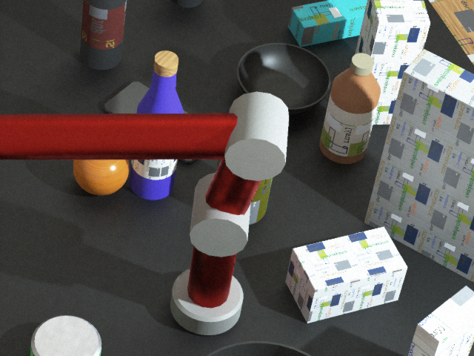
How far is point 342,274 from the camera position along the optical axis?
2.138m

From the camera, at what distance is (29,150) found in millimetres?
1924

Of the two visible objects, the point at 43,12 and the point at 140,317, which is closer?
the point at 140,317

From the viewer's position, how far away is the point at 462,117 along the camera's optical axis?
207.7 cm

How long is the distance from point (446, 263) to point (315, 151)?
10.02 inches

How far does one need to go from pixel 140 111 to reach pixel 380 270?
1.201ft

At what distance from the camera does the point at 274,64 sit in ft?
8.079

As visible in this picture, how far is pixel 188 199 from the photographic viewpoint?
7.492ft

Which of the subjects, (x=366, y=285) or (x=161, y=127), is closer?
(x=161, y=127)

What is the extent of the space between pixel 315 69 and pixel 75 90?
34.5 cm

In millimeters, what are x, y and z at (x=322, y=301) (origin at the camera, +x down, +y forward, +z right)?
(155, 2141, 107)

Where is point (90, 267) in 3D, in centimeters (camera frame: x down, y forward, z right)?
(11.4, 218.6, -18.7)

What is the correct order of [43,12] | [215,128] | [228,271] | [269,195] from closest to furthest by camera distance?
[215,128], [228,271], [269,195], [43,12]

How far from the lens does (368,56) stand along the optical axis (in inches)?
89.39

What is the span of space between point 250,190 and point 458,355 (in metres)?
0.330

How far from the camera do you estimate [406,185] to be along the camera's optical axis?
7.231ft

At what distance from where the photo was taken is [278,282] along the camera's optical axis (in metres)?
2.206
